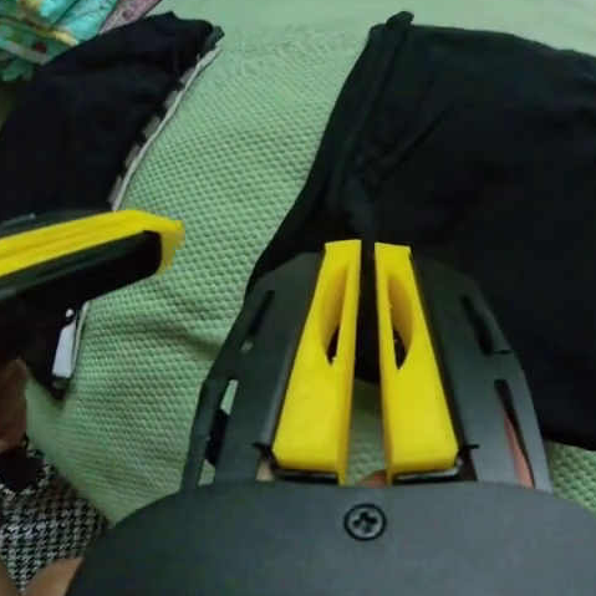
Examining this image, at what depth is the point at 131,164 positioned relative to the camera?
1.070ft

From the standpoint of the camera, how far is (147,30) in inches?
13.13

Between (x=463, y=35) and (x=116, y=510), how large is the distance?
1.825 feet

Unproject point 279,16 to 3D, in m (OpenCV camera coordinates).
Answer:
(-0.042, -0.347, 0.353)

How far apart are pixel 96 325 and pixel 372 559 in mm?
342

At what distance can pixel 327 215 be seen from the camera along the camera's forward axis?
243mm

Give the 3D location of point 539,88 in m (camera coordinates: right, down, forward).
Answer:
(0.193, -0.173, 0.205)

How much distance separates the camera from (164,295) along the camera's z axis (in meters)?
0.29

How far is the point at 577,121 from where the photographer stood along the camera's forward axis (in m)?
0.19

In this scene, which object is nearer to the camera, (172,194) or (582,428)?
(582,428)

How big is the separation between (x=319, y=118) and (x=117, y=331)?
262 millimetres

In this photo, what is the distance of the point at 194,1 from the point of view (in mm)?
447

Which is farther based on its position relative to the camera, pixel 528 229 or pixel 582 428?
pixel 528 229

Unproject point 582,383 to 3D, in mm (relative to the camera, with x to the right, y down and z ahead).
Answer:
(160, 55, 153)

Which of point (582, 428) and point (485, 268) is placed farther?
point (485, 268)

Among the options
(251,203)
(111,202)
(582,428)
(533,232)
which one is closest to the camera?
(582,428)

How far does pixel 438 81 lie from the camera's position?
237 millimetres

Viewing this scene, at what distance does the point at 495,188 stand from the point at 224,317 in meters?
0.22

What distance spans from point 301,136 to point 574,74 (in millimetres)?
254

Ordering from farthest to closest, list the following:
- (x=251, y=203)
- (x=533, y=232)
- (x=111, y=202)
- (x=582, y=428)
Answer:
(x=111, y=202) > (x=251, y=203) > (x=533, y=232) > (x=582, y=428)

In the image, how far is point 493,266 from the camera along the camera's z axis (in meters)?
0.21

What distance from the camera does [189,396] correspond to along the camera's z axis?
270 mm

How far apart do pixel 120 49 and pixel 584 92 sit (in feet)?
1.65
